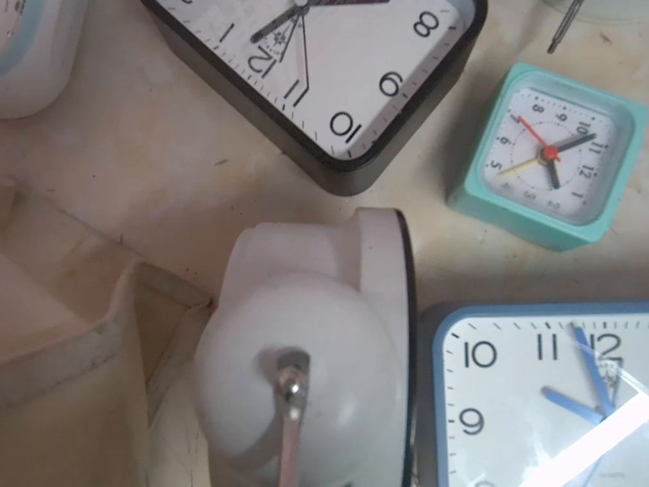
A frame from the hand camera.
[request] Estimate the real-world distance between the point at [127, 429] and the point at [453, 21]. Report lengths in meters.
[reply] The segment joining the point at [127, 429] and the point at [453, 21] has a length of 0.204 m.
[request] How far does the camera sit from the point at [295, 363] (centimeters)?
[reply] Relative to the camera, the point at [295, 363] sits at a depth of 8.9 cm.
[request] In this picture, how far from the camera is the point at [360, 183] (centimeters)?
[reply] The camera sees the point at [360, 183] at a depth of 21.2 cm.
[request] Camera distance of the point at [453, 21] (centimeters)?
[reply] The z-distance from the camera to the point at [453, 21] is 20.5 cm.
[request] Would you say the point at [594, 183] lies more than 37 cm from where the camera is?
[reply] No.
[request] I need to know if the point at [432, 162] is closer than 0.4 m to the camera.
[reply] Yes.
